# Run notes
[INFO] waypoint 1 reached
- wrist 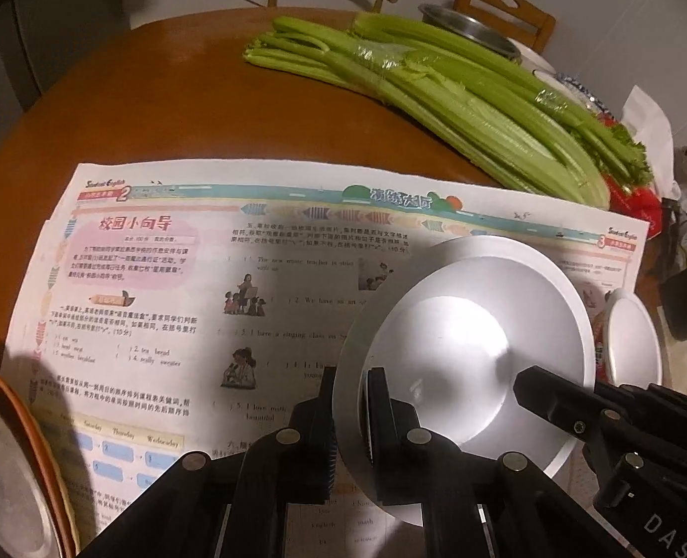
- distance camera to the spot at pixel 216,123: 9 in
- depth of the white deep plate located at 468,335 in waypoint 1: 5 in
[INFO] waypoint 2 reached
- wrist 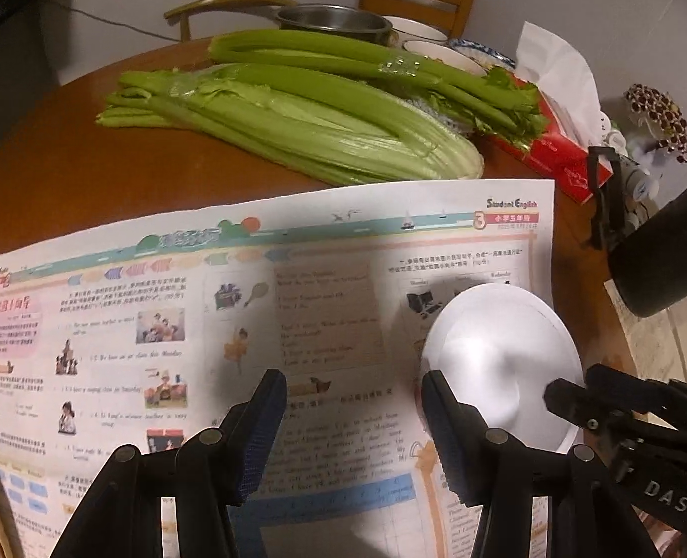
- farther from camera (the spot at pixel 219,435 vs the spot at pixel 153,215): The spot at pixel 153,215
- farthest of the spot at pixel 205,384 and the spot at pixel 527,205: The spot at pixel 527,205
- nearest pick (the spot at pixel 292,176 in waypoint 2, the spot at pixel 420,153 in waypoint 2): The spot at pixel 420,153 in waypoint 2
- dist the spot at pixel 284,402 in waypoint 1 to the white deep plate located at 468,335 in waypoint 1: 4 in
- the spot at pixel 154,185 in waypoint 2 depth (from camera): 8 in
